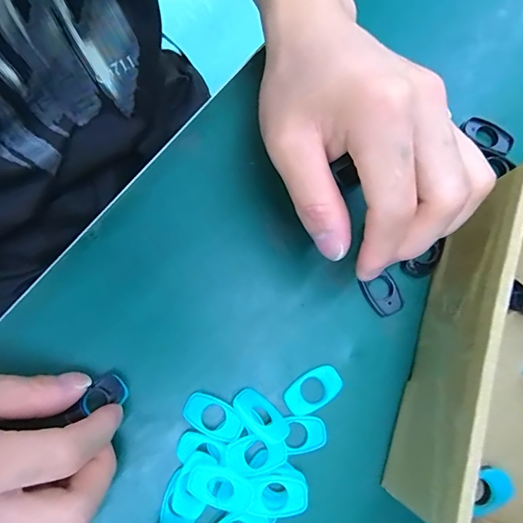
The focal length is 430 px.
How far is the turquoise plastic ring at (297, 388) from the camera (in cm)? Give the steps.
Opposite edges: (287, 407), (338, 374)
Real size ≈ 3.4 cm
Size in the image = √((338 - 287)² + (407 - 374)²) = 61 px
Depth = focal length · real size / size in the image = 430 · 3.4 / 61 = 24.0 cm
